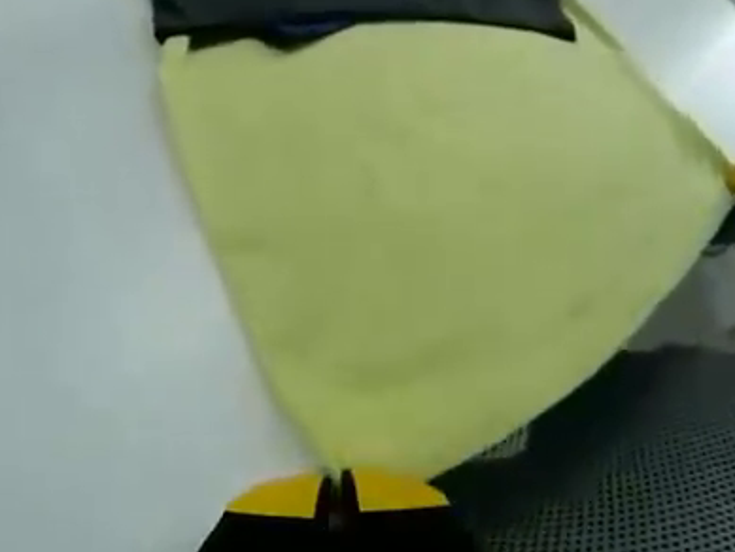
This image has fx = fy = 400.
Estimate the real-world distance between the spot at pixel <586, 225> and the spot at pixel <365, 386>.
About 142 mm apart.

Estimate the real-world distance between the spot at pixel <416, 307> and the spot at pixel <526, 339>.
About 50 mm apart.

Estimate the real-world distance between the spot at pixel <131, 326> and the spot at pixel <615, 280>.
About 223 mm apart.

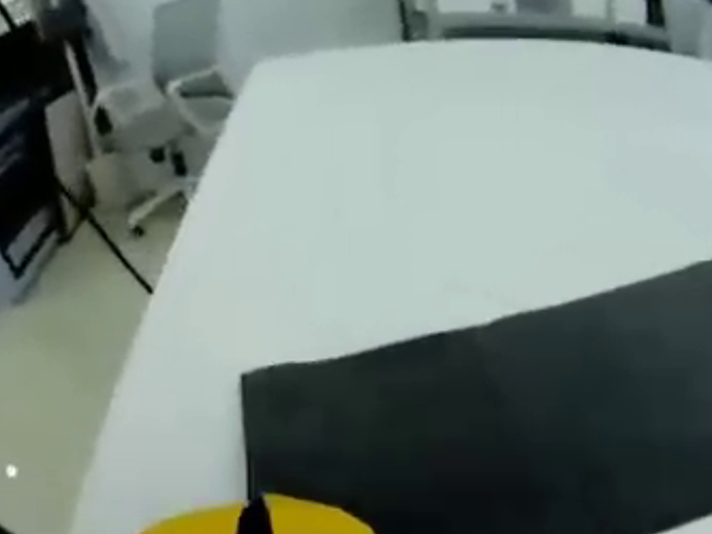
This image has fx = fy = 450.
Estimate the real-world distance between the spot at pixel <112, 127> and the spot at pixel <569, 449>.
About 2303 mm apart.

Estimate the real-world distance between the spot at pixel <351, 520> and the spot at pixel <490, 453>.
About 59 mm apart.

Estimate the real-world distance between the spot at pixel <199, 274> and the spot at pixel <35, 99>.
About 1958 mm apart.

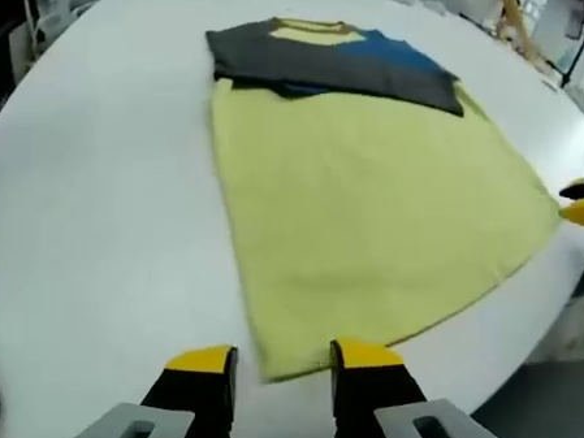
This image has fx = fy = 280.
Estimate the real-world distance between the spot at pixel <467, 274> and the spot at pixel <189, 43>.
About 390 mm apart.

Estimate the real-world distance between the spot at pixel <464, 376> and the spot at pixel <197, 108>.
About 281 mm apart.

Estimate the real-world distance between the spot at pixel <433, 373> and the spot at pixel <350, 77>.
About 275 mm apart.

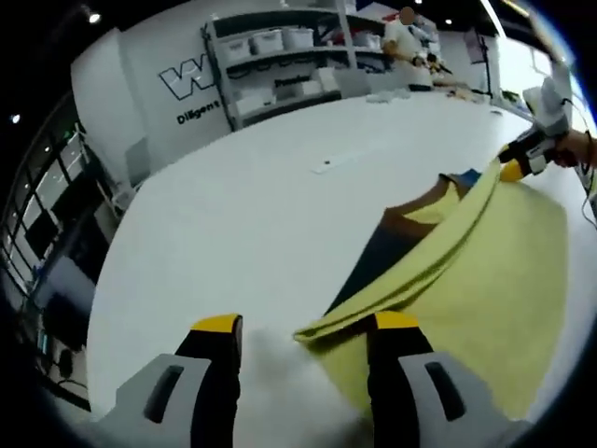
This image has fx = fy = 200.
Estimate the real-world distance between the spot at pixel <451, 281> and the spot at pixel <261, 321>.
About 149 mm apart.

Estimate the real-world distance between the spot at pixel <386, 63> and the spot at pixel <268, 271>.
About 3979 mm apart.

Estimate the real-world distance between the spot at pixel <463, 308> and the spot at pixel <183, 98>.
About 2576 mm apart.

